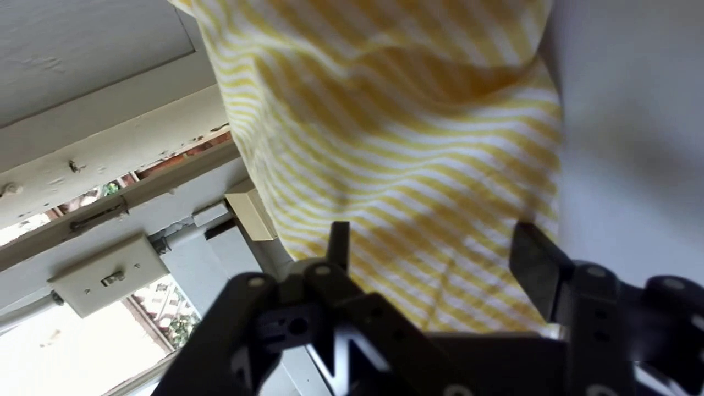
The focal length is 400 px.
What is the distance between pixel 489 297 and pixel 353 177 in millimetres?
78

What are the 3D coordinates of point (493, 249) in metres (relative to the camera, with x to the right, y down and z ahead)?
(0.056, 0.020, 0.163)

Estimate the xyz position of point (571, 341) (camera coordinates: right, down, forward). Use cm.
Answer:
(4.5, 3.0, 8.4)

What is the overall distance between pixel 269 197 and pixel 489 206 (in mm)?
92

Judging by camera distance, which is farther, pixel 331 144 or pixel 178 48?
pixel 178 48

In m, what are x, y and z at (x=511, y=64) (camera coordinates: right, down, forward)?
(0.049, -0.043, 0.128)

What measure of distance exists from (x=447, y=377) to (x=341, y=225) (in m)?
0.09

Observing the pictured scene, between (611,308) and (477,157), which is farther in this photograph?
(477,157)

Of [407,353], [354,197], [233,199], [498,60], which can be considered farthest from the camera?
[233,199]

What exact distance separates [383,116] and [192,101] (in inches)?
22.47

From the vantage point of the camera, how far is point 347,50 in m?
0.13

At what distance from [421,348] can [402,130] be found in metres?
0.08

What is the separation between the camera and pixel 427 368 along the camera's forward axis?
7.4cm

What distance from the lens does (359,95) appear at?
0.14 m

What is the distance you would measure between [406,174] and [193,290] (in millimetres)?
567

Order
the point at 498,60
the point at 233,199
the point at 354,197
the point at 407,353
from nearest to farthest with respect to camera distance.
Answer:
the point at 407,353
the point at 498,60
the point at 354,197
the point at 233,199

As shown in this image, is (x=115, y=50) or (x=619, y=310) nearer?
(x=619, y=310)

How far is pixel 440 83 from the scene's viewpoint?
134 millimetres

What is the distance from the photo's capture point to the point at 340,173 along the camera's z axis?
15.4 centimetres

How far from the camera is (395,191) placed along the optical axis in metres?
0.15

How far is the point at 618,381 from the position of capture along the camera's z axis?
0.235ft

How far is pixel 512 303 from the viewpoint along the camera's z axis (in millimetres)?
171

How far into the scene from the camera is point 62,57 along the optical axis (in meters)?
0.54
